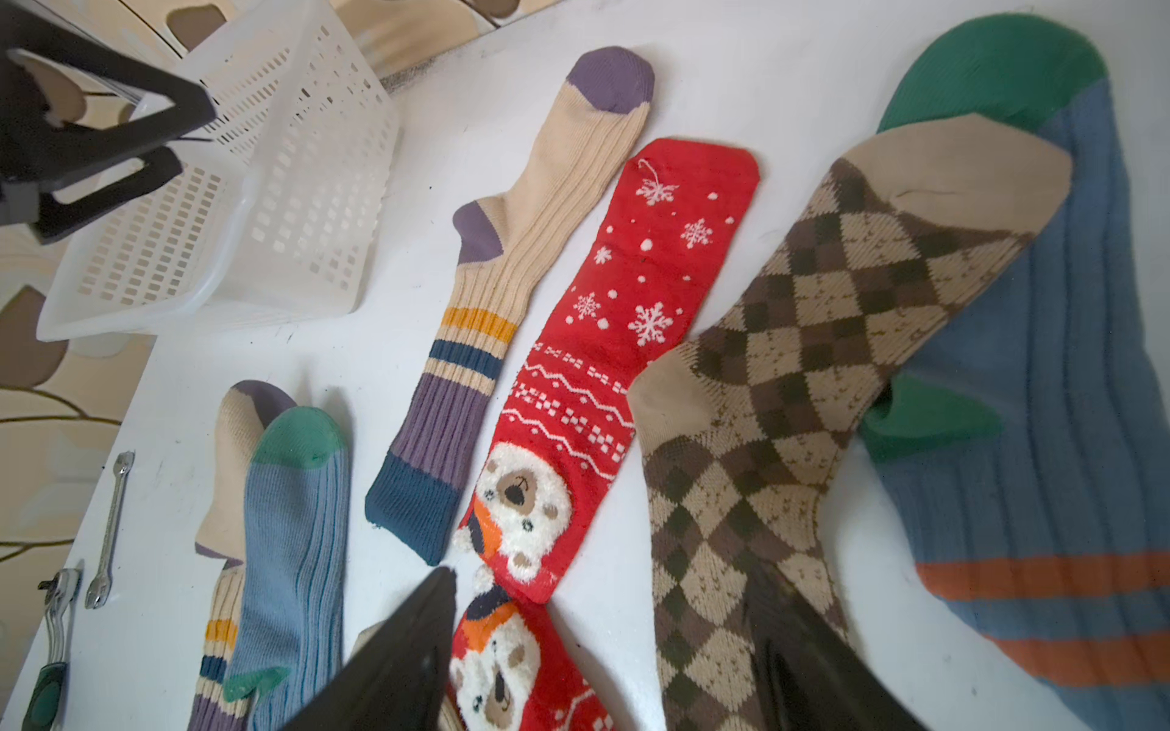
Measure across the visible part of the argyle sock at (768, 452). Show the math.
Physical size ≈ 23.9 cm
Edge pixels: (658, 678), (931, 121)
Size in pixels = √((931 - 658)² + (678 - 121)²) = 620 px
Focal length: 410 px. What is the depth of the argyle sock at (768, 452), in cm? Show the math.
Depth = focal length × physical size / size in pixels = 410 × 23.9 / 620 = 15.8 cm
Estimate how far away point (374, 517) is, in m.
0.263
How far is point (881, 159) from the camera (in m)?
0.173
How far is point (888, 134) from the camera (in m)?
0.174
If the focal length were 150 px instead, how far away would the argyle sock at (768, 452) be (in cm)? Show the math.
Depth = focal length × physical size / size in pixels = 150 × 23.9 / 620 = 5.8 cm
